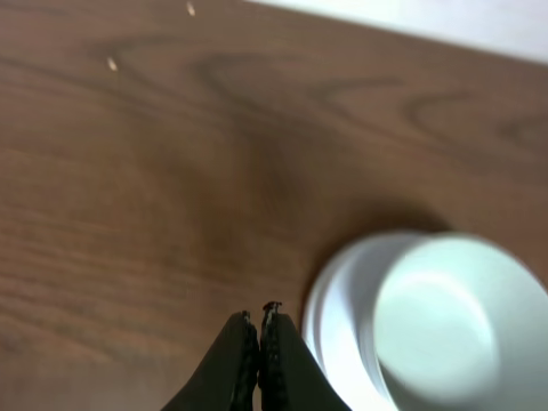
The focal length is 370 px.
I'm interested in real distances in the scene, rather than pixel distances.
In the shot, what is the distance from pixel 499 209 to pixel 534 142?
0.320 feet

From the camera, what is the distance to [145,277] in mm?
263

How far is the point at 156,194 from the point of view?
0.939 ft

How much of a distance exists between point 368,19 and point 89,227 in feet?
1.11

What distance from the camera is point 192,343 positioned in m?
0.25

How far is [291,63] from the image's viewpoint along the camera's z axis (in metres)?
0.36

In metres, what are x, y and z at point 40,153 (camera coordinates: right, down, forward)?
(-0.181, -0.040, 0.280)

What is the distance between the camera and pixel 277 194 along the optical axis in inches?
12.04

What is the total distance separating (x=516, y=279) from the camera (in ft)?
0.75

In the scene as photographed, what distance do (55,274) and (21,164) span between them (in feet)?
0.30

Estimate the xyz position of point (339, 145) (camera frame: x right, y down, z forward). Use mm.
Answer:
(58, -54, 335)

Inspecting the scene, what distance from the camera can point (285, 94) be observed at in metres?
0.34

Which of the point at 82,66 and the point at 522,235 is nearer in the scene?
the point at 82,66

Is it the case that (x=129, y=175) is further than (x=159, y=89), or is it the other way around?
(x=159, y=89)

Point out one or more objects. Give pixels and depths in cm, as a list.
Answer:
- bowl (465,332): 25.1 cm

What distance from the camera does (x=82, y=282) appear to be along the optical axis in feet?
0.83

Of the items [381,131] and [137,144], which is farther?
[381,131]

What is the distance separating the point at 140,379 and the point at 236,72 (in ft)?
0.87
